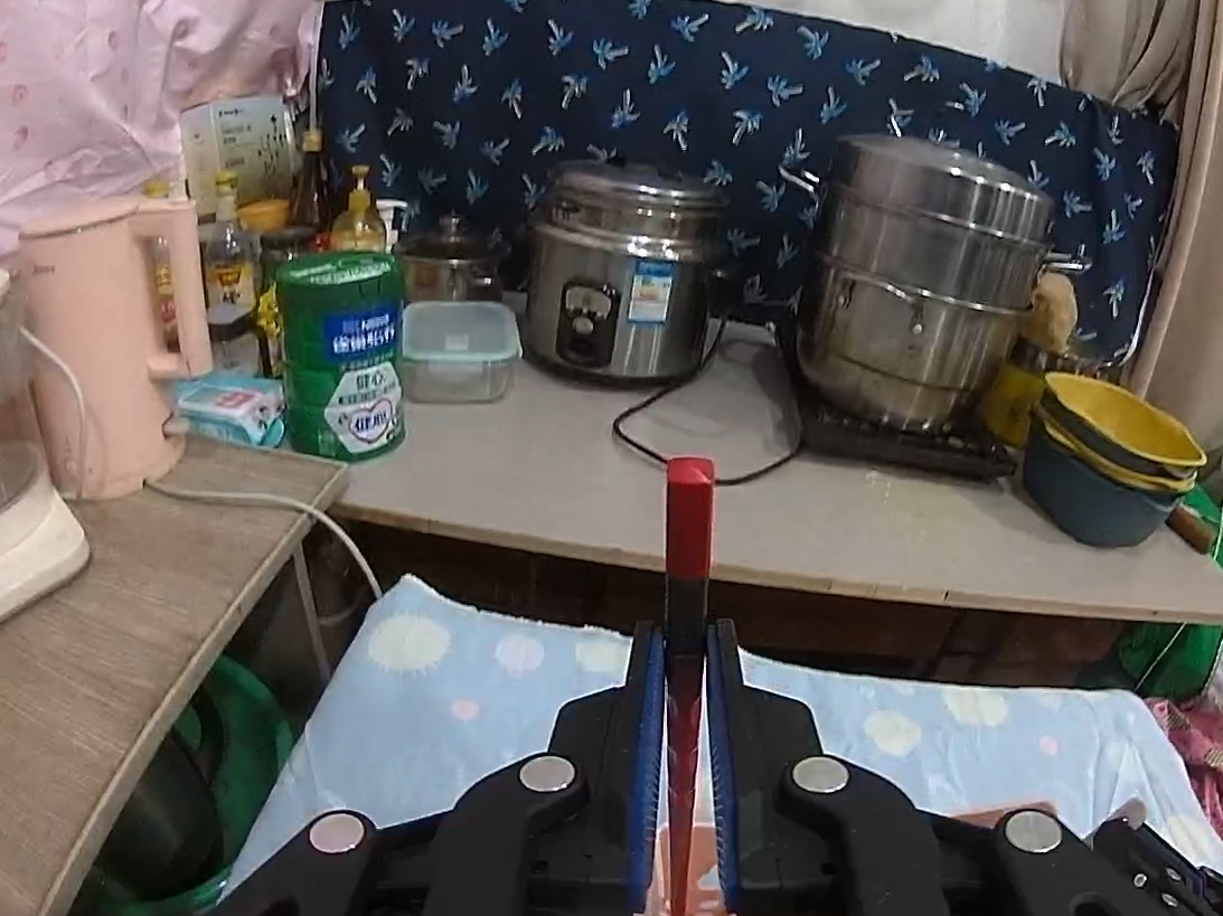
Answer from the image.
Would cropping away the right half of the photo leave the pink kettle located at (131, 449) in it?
Yes
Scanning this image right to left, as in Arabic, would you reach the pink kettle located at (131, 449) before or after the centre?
After
